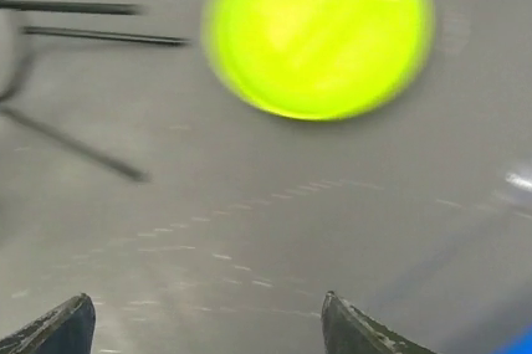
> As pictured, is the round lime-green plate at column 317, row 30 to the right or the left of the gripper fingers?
right
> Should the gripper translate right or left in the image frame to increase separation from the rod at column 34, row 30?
right
